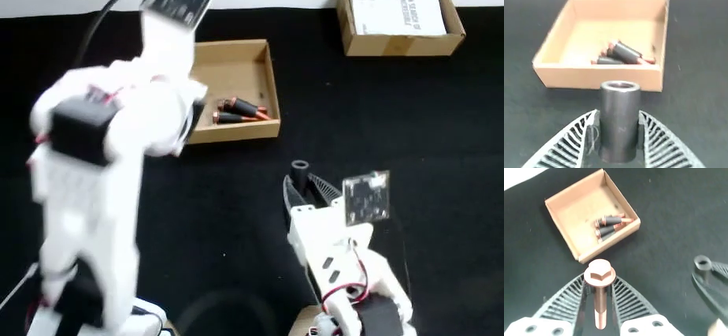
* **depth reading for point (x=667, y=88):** 0.315 meters.
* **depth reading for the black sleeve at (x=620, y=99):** 0.115 meters.
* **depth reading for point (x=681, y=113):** 0.289 meters.
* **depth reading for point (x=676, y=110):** 0.292 meters.
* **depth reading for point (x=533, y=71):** 0.375 meters.
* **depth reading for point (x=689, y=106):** 0.293 meters.
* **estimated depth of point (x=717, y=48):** 0.346 meters.
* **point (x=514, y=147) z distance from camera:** 0.292 meters.
